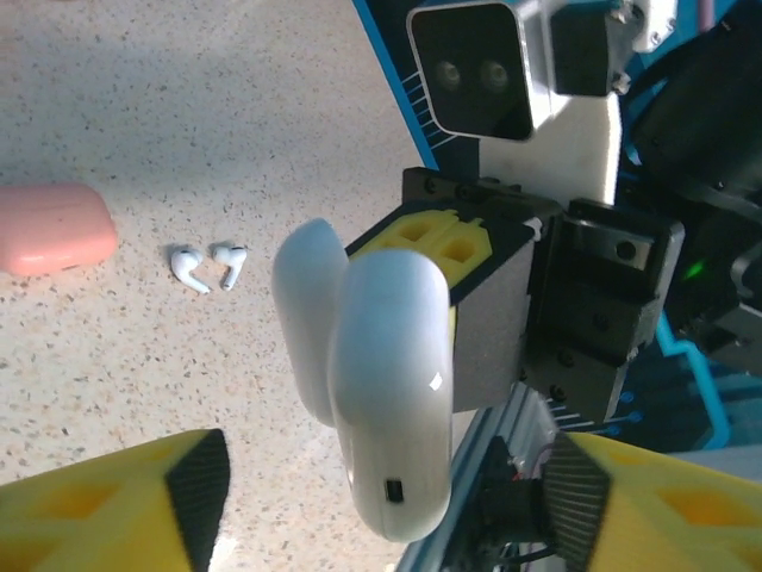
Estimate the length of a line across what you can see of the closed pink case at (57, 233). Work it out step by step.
Real size: about 4.4 cm
Opposite edges: (55, 184), (59, 270)
Apparent size = sqrt((59 - 55)^2 + (270 - 184)^2) = 86 px
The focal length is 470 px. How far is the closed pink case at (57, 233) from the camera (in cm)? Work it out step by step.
Distance = focal length * real size / apparent size = 470 * 4.4 / 86 = 24.0 cm
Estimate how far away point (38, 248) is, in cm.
22.1
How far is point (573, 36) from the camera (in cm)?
12.2
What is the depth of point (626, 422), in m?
0.731
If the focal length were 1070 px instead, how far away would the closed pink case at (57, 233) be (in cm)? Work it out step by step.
Distance = focal length * real size / apparent size = 1070 * 4.4 / 86 = 54.7 cm
